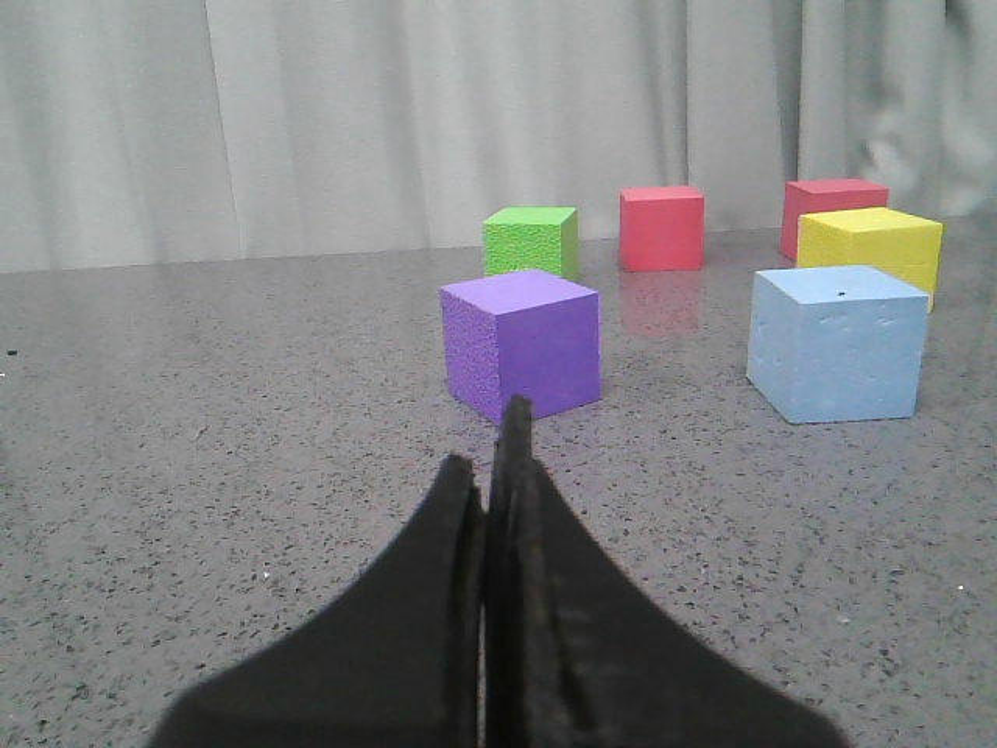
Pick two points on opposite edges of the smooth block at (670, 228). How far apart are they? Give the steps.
True span ~ 6.6 cm
Edge pixels: (620, 228), (703, 228)
Span in pixels = 703 - 620 = 83 px
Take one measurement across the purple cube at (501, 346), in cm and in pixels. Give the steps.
True span ~ 8.1 cm
Edge pixels: (446, 351), (598, 338)
Span in pixels = sqrt((598 - 446)**2 + (351 - 338)**2) = 153 px
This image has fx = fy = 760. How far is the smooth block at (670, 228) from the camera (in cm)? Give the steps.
Distance from the camera = focal length * true span / span in pixels = 760 * 6.6 / 83 = 60.4 cm
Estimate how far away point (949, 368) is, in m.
0.415
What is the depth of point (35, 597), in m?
0.269
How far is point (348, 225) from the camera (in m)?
0.748
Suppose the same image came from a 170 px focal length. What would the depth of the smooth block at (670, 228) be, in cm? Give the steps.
Distance from the camera = focal length * true span / span in pixels = 170 * 6.6 / 83 = 13.5 cm
